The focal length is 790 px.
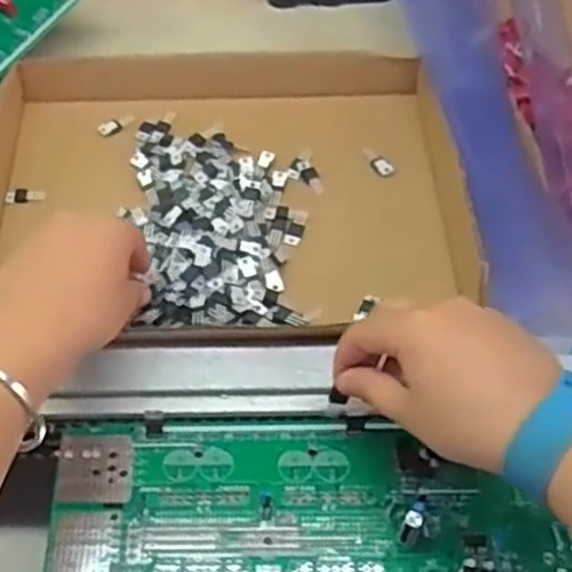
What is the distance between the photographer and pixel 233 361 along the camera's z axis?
0.445 m

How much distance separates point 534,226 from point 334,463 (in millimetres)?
198

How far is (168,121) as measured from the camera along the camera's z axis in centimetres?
58.7

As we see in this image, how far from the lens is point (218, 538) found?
15.33 inches

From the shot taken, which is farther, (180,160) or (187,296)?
(180,160)

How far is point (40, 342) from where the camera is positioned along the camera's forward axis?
1.146ft

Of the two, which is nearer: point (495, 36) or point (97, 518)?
point (97, 518)

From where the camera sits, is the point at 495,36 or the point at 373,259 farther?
the point at 495,36

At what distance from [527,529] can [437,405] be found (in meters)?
0.104

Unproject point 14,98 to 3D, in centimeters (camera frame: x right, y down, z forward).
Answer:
(-20.6, -14.2, 58.1)

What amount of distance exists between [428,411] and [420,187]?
9.49 inches

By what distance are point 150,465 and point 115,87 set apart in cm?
31.5

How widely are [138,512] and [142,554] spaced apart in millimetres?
23

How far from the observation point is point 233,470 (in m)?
0.417

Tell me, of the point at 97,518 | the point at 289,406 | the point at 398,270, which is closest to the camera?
the point at 97,518

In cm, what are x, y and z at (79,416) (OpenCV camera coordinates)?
(-11.4, 7.2, 42.2)

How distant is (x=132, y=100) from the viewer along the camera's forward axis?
1.959 feet

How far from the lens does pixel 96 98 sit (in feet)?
1.952

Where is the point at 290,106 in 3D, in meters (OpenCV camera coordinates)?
(0.002, -0.133, 0.598)

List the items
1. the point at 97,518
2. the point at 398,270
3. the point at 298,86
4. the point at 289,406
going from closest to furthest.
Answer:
1. the point at 97,518
2. the point at 289,406
3. the point at 398,270
4. the point at 298,86

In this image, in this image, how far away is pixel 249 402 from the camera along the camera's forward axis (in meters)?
0.439

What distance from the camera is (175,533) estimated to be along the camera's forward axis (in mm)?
390

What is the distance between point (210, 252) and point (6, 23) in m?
0.267
